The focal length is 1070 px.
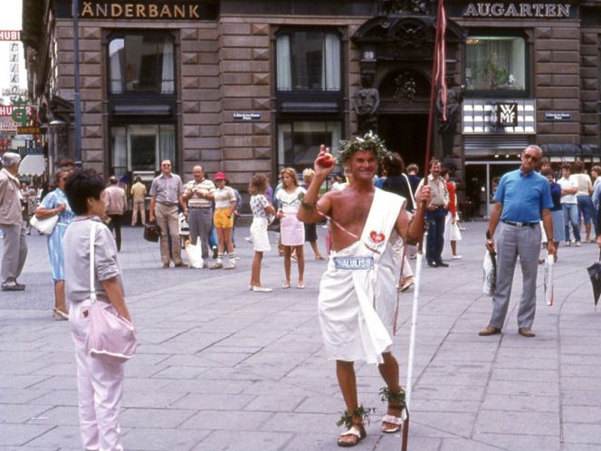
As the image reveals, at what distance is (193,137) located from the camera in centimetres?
3405

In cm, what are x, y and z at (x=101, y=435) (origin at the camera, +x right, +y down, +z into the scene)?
(-105, 110, 562)

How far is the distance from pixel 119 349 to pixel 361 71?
2937cm

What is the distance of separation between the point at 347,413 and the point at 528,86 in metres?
31.0

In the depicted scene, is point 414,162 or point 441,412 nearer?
point 441,412

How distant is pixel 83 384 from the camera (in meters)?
5.74

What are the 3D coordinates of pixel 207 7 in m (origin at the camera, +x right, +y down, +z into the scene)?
(-2.97, -6.96, 34.11)

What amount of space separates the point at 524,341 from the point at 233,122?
79.9ft

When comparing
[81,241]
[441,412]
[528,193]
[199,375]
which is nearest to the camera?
[81,241]

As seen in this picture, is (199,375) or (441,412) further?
(199,375)

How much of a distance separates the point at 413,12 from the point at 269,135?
6277 mm

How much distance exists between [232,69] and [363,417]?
27.8 meters

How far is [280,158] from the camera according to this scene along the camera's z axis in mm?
34370

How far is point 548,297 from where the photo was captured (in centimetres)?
1130

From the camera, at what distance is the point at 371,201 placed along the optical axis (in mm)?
6509

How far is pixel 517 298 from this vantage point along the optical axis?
13462 mm

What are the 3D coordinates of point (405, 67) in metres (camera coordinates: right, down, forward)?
(3.41, -5.15, 34.78)

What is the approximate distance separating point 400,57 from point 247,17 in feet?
16.7

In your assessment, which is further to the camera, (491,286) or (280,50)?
(280,50)

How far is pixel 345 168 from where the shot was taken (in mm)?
6832

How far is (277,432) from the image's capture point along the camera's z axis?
6.59 m

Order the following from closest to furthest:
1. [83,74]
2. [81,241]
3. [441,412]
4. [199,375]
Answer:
[81,241] < [441,412] < [199,375] < [83,74]

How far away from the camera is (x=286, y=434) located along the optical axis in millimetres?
6549
